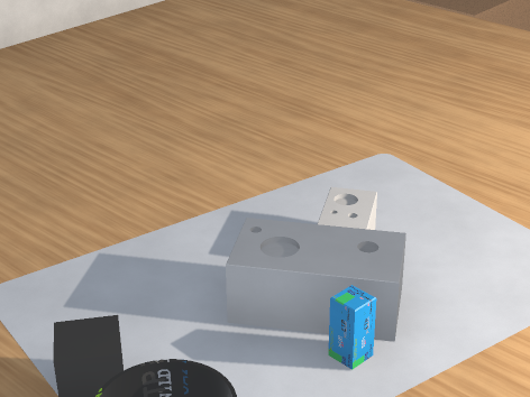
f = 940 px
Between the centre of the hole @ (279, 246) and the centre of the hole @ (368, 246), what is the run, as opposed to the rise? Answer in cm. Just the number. 6
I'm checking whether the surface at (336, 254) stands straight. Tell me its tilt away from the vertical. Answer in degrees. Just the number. 90
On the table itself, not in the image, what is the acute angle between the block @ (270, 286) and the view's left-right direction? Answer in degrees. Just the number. 12
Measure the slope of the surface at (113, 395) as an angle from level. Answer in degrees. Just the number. 89
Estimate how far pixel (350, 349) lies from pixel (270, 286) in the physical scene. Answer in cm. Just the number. 8
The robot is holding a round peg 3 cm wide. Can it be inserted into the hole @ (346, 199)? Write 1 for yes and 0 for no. 0
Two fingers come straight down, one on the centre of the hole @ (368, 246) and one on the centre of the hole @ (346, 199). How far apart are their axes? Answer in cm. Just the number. 9
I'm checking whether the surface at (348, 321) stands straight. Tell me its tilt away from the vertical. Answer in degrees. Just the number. 0
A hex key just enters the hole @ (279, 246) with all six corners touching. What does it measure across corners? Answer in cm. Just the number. 3
